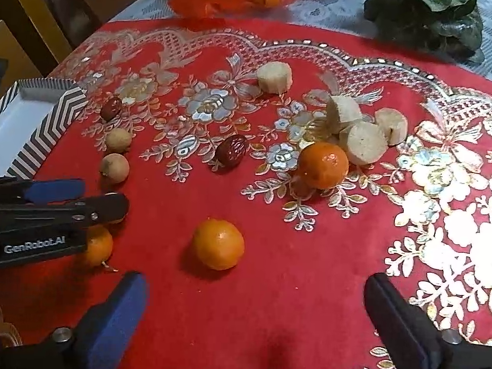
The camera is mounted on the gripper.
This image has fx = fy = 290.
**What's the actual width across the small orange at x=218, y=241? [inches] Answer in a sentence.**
From the image, the width of the small orange at x=218, y=241 is estimated at 1.3 inches.

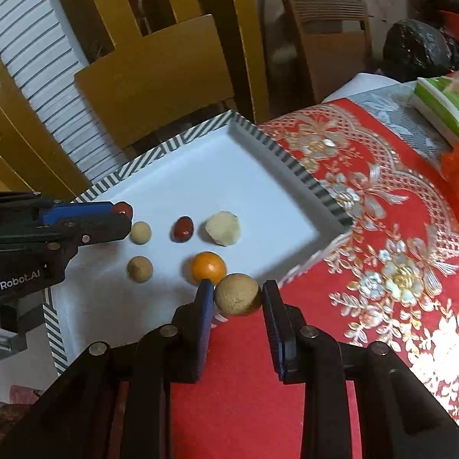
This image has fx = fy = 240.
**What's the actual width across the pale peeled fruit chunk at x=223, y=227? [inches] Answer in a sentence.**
From the image, the width of the pale peeled fruit chunk at x=223, y=227 is estimated at 1.2 inches.

